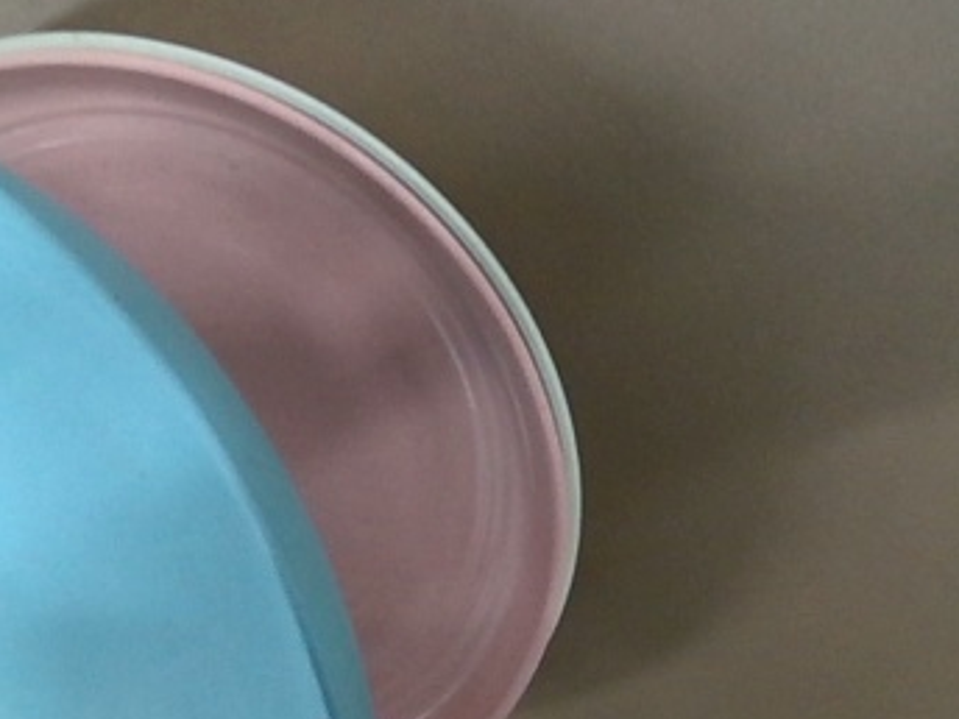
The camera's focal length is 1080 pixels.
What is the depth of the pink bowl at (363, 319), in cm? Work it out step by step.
True size ≈ 15.1 cm
Opposite edges: (60, 35), (552, 629)
Apparent size = sqrt((552 - 60)^2 + (629 - 35)^2) = 771 px
Distance = focal length * true size / apparent size = 1080 * 15.1 / 771 = 21.2 cm
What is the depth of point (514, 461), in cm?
22.2
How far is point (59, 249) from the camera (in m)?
0.139
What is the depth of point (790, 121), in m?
0.211
